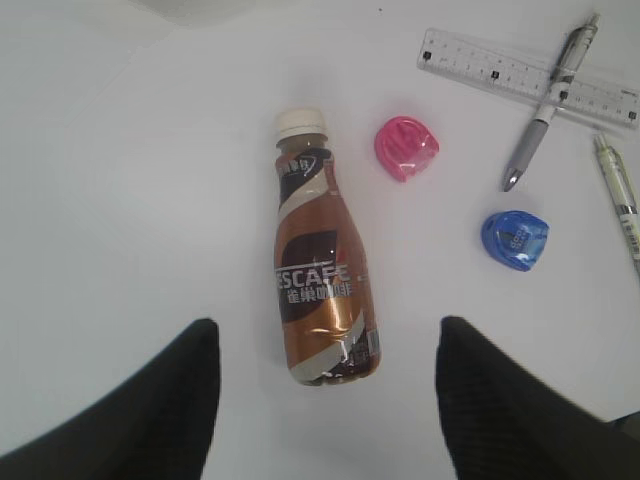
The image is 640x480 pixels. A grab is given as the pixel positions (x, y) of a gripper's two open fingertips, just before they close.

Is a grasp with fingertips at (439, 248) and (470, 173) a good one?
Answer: No

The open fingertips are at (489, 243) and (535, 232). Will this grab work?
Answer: No

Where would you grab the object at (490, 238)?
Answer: [[505, 196], [513, 285]]

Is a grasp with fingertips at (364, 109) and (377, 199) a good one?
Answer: No

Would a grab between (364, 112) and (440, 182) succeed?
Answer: Yes

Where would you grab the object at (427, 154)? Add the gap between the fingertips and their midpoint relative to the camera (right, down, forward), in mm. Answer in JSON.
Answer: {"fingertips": [[374, 112], [429, 184]], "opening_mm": 63, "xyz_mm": [57, -52, 343]}

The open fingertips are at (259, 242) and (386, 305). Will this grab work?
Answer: Yes

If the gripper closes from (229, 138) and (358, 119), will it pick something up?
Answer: No

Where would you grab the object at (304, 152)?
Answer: [[254, 250], [374, 232]]

